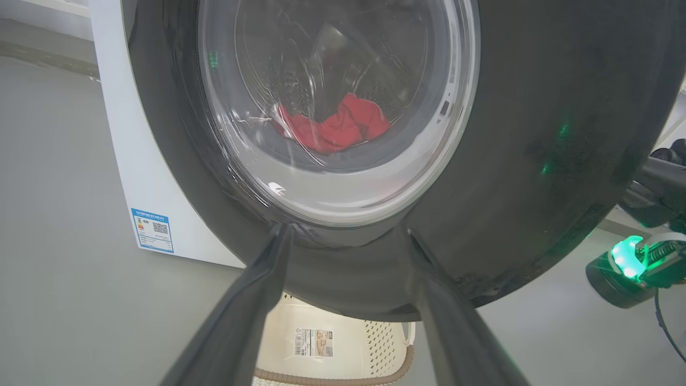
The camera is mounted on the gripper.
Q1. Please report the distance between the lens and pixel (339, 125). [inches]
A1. 17.4 in

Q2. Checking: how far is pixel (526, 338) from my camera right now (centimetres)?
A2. 65.2 cm

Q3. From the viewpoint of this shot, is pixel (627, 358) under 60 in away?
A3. yes

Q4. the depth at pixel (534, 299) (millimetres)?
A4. 771 mm

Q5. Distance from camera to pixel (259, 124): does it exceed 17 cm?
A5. yes

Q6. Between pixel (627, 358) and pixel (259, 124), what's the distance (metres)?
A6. 1.127 m

